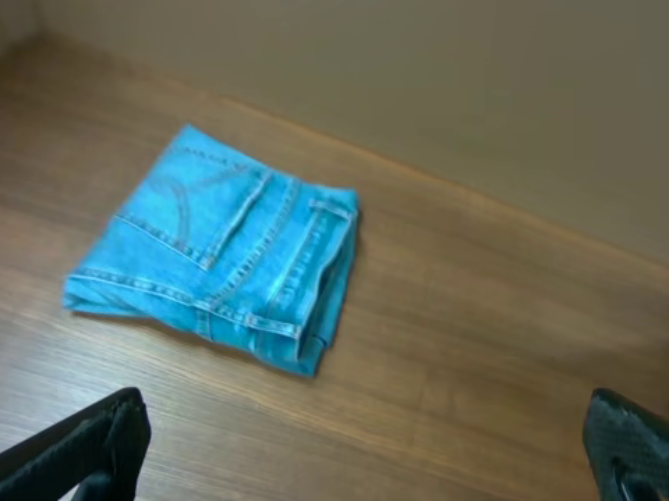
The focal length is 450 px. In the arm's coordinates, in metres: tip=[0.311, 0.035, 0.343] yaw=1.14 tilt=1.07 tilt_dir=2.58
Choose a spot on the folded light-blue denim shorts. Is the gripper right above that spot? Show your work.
Folded light-blue denim shorts: pixel (225, 251)
Spot straight below the gripper: below the picture
Error right in the picture ≈ -0.078 m
Error up in the picture ≈ 0.229 m
Picture right, in the arm's axes = (cos(yaw), sin(yaw)) = (cos(1.14), sin(1.14)) = (0.418, 0.909)
Picture up, in the arm's axes = (-sin(yaw), cos(yaw)) = (-0.909, 0.418)
Move = error right * picture right + error up * picture up = -0.078 * (0.418, 0.909) + 0.229 * (-0.909, 0.418) = (-0.241, 0.025) m
Target = tip + move = (0.311, 0.035) + (-0.241, 0.025) = (0.070, 0.060) m
Distance to move = sqrt((-0.241)^2 + 0.025^2) = 0.242 m
Lined up (within 0.02 m)? 0.242 >= 0.02, so no
